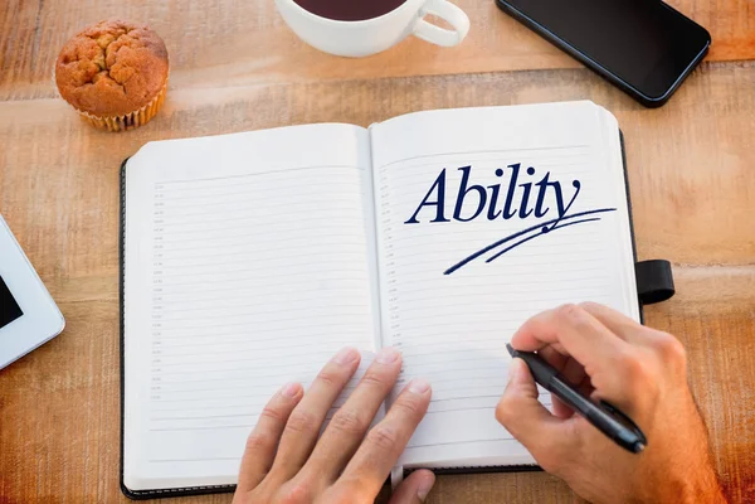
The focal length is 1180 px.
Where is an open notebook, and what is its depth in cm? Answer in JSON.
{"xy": [356, 272], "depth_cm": 67.5}
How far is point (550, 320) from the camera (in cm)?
61.5
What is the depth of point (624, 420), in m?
0.589
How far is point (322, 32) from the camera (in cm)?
66.1
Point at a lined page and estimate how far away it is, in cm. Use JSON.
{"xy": [238, 286], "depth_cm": 67.8}
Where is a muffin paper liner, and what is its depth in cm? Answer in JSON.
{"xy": [127, 117], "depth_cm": 71.2}
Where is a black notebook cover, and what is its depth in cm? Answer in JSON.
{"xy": [437, 470], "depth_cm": 65.4}
